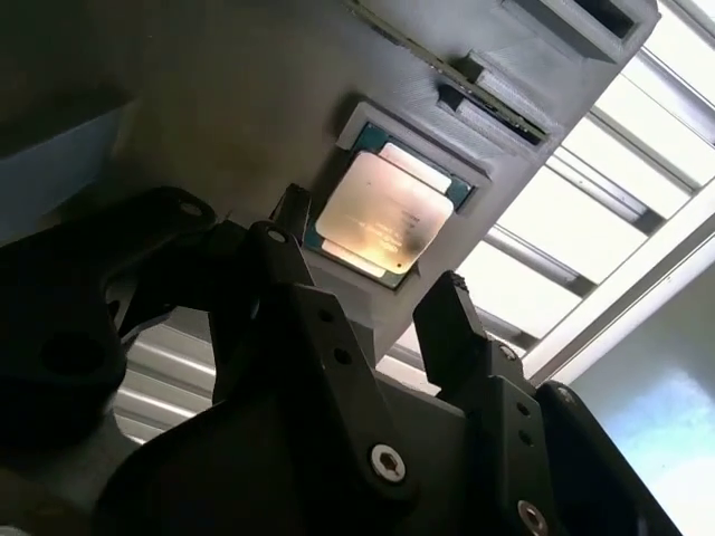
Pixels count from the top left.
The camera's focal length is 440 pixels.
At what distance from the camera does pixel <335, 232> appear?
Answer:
Estimated at 16.8 cm.
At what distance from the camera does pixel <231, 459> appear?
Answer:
Estimated at 6.3 cm.
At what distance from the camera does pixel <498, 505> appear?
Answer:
Estimated at 6.6 cm.
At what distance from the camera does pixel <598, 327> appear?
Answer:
Estimated at 22.4 cm.
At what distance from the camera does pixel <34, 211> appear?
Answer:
Estimated at 12.3 cm.
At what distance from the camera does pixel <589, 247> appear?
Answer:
Estimated at 19.9 cm.
